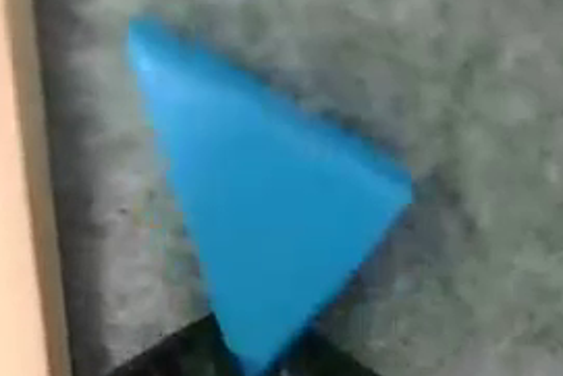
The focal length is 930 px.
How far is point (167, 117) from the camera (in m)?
0.100
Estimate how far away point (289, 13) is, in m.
0.102
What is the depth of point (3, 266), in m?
0.107
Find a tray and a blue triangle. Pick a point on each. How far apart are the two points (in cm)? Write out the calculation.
Tray: at (15, 121), depth ≈ 10.0 cm
Blue triangle: at (264, 206), depth ≈ 10.4 cm
Offset in the image plane ≈ 2.8 cm
Depth offset = 10.4 − 10.0 = 0.4 cm
Distance = √(offset in the image plane² + depth offset²) = √(2.8² + 0.4²) = 2.8 cm
